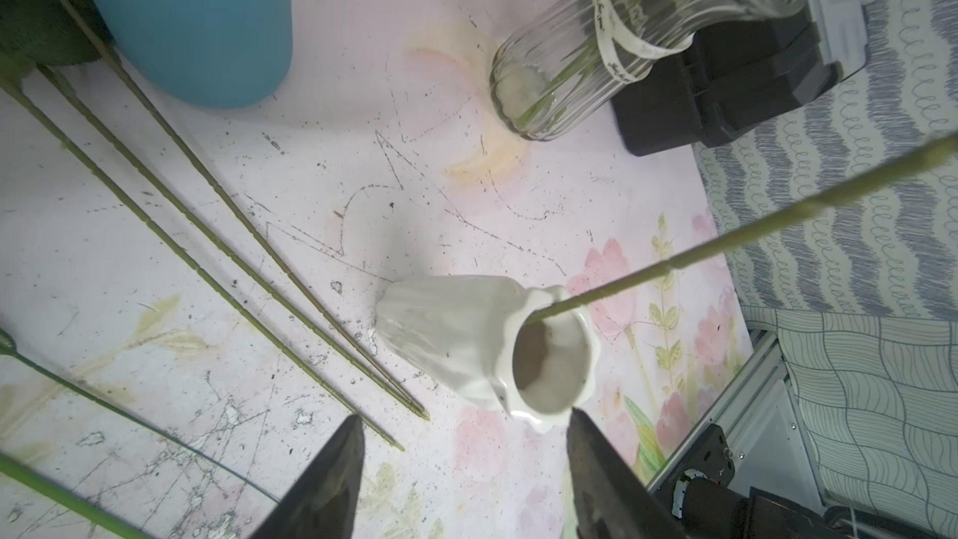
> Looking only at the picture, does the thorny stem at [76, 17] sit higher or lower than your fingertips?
higher
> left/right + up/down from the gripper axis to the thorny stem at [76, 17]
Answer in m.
0.221 left, 0.100 up
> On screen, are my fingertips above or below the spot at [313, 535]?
above
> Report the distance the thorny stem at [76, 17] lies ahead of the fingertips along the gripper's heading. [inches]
6.6
